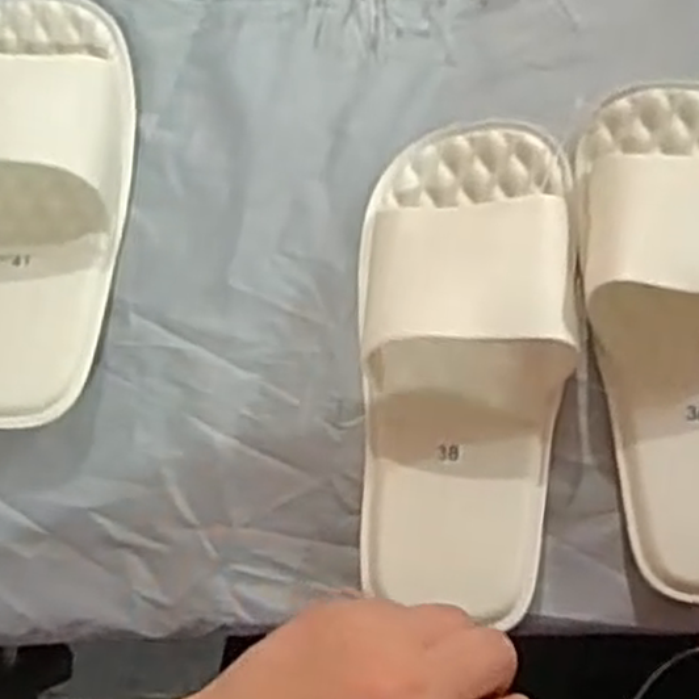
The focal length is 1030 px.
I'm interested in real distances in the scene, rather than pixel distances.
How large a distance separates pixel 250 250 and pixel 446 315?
122 mm

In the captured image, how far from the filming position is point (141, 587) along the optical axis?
49.7 cm

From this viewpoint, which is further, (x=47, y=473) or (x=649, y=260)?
(x=47, y=473)

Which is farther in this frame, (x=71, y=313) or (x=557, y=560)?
(x=71, y=313)

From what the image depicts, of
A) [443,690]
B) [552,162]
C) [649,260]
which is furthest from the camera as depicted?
[552,162]

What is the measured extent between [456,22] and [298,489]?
24.9 centimetres

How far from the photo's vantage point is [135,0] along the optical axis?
0.566 meters

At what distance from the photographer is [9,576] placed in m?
0.515

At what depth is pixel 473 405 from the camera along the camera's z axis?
472 mm

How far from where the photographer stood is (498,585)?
44.1 cm

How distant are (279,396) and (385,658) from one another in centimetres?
19.8

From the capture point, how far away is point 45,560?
0.509 metres

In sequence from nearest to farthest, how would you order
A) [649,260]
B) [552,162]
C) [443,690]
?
[443,690] < [649,260] < [552,162]

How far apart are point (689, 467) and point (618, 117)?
168 millimetres

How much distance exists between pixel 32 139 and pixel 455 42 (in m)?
0.217

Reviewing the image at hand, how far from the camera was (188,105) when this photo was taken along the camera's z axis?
54.9cm

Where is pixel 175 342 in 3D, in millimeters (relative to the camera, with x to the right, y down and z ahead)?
(-86, -3, 516)

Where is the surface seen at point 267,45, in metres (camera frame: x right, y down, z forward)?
(-0.043, -0.158, 0.546)

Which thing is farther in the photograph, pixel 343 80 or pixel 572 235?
pixel 343 80

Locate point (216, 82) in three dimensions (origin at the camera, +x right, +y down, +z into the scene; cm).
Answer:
(-7.0, -13.9, 54.9)

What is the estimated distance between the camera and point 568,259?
0.455 metres

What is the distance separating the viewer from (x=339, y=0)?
543mm

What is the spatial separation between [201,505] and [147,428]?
0.153 feet
